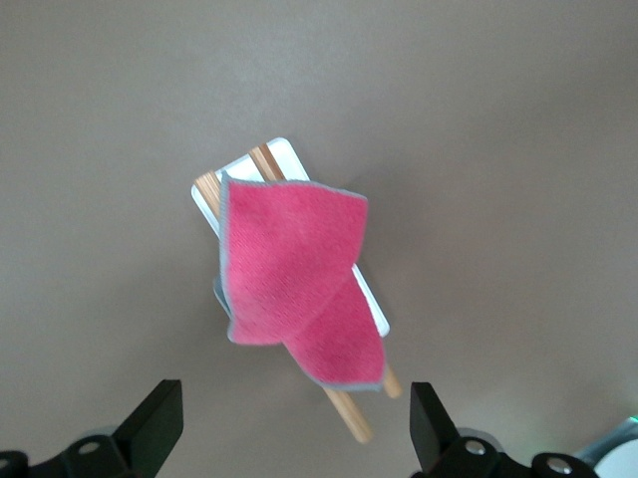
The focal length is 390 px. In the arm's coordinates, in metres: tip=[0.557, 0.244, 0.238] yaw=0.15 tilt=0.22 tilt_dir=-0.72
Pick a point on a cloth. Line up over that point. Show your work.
Cloth: at (294, 280)
Spot straight below the gripper: (285, 299)
Gap right in the picture ≈ 0.007 m
Gap up in the picture ≈ 0.012 m
Picture right, in the arm's axes = (cos(yaw), sin(yaw)) = (cos(0.15), sin(0.15)) = (0.989, 0.149)
Picture up, in the arm's axes = (-sin(yaw), cos(yaw)) = (-0.149, 0.989)
Move = gap right × picture right + gap up × picture up = 0.007 × (0.989, 0.149) + 0.012 × (-0.149, 0.989) = (0.005, 0.013) m
New position = tip + move = (0.557, 0.244) + (0.005, 0.013) = (0.562, 0.257) m
Distance to move = √(0.005² + 0.013²) = 0.014 m
Lined up before moving (within 0.02 m)? 0.014 < 0.02, so yes
